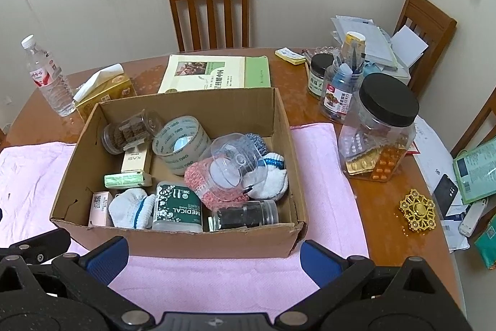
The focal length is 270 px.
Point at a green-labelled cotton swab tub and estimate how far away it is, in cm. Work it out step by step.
Location: (179, 208)
Edge pixels: (154, 206), (201, 208)
Size in the image = √((201 − 154)² + (208 − 206)²) = 47 px
Physical size ≈ 6.0 cm
Depth = focal length × physical size / size in the image = 270 × 6.0 / 47 = 34.5 cm
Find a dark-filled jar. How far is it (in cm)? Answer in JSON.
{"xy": [248, 215], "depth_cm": 30.5}
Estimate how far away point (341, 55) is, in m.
0.387
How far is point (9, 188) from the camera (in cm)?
44.3
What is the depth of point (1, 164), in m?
0.490
